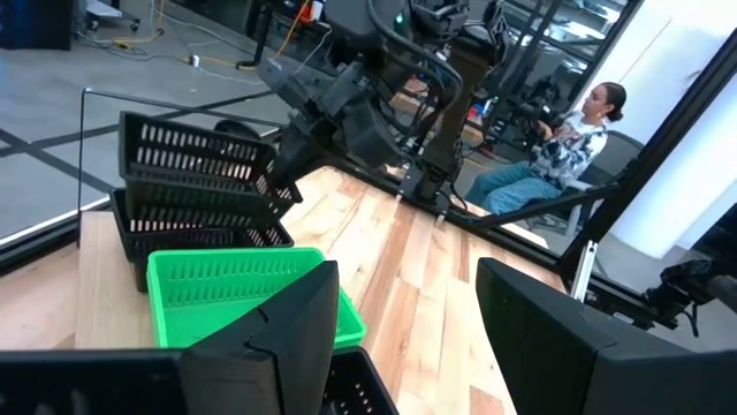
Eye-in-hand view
fingertip move to the green basket at (209, 283) (L/R, U/D, F/B) - 156 mm to the left, then 118 mm down, then 192 mm forward.
sideways move to the black basket at (196, 168) - 209 mm to the left.
depth to the black basket at (196, 168) - 419 mm.
